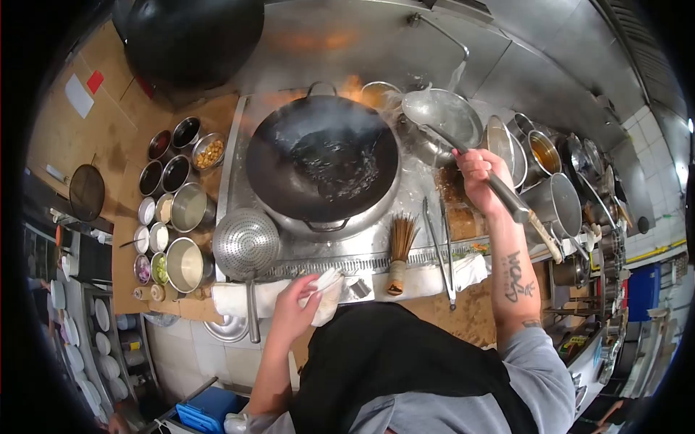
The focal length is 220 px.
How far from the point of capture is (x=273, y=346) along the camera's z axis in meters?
0.325

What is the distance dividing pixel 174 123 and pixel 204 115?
22.3cm

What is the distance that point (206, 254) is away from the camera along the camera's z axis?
61.3 cm

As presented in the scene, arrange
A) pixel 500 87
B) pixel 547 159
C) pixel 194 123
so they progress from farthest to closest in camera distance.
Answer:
1. pixel 500 87
2. pixel 547 159
3. pixel 194 123

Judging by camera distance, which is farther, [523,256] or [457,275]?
[457,275]

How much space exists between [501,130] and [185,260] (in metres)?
1.218

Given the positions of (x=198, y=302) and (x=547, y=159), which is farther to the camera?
(x=547, y=159)

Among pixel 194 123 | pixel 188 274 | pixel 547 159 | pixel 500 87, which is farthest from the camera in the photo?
pixel 500 87

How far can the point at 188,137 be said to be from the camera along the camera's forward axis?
64.1 cm

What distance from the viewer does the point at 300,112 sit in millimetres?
648

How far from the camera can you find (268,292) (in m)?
0.600

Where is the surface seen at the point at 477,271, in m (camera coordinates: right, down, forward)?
(0.412, 0.209, 0.715)

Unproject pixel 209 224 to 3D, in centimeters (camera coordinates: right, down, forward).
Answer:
(-51.9, 3.3, 61.6)

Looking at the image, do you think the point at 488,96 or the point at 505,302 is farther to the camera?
the point at 488,96

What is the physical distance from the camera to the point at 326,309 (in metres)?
0.572

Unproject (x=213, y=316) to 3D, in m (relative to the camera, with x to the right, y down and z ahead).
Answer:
(-0.540, 0.366, 0.601)

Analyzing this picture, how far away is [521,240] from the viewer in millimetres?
306

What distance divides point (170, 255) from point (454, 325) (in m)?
1.680

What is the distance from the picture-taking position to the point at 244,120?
789 mm

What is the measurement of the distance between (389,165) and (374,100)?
32.3 centimetres

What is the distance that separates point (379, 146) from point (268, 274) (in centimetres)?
56.3

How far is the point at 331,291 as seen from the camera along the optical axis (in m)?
0.589

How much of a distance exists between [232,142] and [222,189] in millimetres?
201
